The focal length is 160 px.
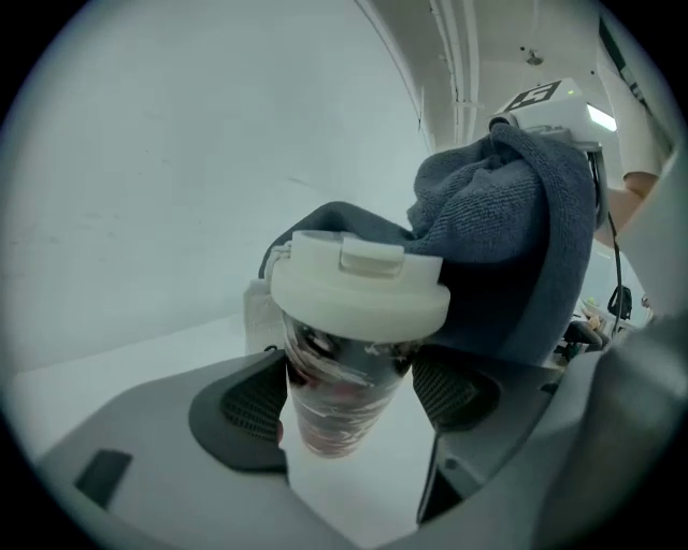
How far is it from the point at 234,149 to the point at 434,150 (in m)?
2.899

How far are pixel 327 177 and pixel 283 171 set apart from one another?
0.172 meters

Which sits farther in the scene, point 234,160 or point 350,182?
point 350,182

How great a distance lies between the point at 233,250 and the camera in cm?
31.3

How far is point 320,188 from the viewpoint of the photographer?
0.477 meters

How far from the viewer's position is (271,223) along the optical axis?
1.227 ft

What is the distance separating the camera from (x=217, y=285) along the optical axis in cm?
29.7

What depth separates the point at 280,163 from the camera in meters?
0.342

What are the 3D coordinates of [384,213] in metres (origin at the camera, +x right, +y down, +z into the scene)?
(0.242, -0.361, 0.946)

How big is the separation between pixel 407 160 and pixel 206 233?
4.557 feet

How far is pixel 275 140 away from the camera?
30.8 cm

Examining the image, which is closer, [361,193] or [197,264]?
[197,264]

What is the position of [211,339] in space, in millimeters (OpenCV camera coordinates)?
(-279, 143, 268)

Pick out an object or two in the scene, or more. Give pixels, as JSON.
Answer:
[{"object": "cloth", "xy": [504, 242]}, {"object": "white lid", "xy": [358, 281]}]

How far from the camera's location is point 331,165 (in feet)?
1.590

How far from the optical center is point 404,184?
113.8 cm

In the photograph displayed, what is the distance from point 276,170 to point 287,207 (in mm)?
100

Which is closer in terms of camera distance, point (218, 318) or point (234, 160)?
point (234, 160)
